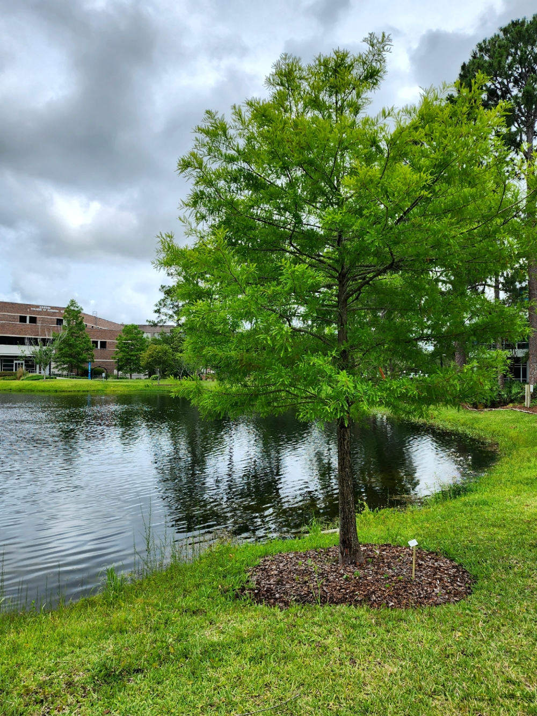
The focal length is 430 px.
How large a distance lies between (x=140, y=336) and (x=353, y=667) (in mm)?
75519

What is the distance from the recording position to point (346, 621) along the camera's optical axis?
5.12 metres

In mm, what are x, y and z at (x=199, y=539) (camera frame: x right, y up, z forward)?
(-1722, -4516, 10625)

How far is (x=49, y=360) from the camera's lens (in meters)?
66.0

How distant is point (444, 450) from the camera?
20.4 m

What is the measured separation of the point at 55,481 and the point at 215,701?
46.8 feet

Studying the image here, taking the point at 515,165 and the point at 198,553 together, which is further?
the point at 198,553

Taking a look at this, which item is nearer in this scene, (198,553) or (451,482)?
(198,553)

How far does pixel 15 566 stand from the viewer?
9.13m

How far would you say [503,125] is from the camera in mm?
5551

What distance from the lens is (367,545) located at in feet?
25.8

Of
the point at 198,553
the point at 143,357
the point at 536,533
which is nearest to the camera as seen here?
the point at 536,533

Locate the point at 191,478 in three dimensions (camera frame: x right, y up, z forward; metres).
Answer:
(-3.00, -4.69, 16.59)

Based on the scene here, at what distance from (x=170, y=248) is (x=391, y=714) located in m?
5.78

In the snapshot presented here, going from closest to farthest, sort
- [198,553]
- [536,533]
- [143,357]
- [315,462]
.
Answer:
1. [536,533]
2. [198,553]
3. [315,462]
4. [143,357]

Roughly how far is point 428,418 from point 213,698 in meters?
4.35

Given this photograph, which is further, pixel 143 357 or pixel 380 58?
pixel 143 357

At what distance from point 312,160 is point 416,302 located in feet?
8.59

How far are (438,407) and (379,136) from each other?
12.7 ft

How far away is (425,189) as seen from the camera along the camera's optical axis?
535 cm

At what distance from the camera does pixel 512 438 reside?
1984 cm

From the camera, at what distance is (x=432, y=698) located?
12.0 feet

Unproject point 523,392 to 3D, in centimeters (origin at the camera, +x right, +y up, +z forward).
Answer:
(1641, -221, 2742)
